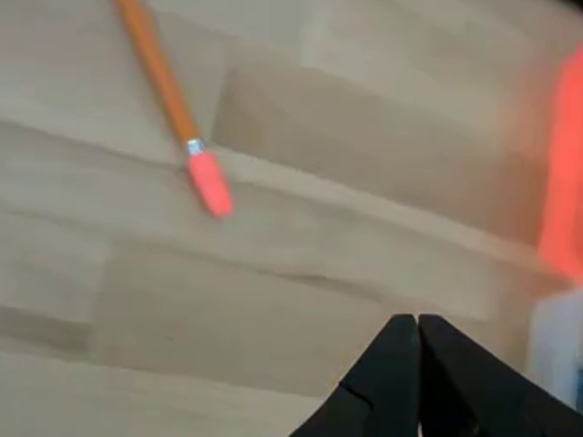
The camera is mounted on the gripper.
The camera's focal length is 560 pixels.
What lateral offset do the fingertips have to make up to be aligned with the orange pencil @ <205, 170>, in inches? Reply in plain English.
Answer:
2.9 in to the left or so.
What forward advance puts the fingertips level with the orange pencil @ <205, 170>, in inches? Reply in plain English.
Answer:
Approx. 5.1 in.
